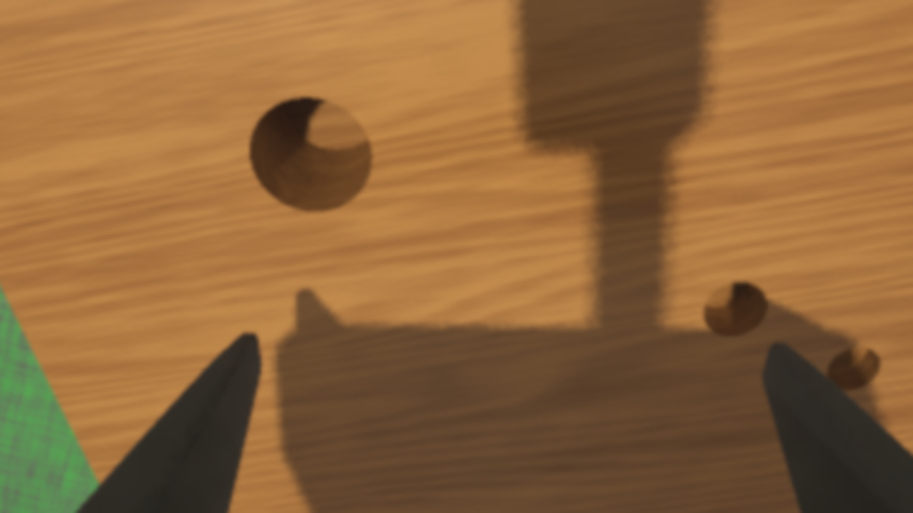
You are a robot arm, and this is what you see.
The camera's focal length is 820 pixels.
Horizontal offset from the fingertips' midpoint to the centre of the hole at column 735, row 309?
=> 5 cm
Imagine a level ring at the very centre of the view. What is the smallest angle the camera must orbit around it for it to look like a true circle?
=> 28 degrees
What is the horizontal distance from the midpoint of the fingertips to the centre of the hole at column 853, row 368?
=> 8 cm
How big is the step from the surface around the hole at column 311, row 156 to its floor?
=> 4 cm
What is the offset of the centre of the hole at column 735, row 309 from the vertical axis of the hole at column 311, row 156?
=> 10 cm
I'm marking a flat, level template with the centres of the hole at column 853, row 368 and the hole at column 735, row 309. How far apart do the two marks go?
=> 3 cm
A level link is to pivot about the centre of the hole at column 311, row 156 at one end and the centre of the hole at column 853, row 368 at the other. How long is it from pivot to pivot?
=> 13 cm
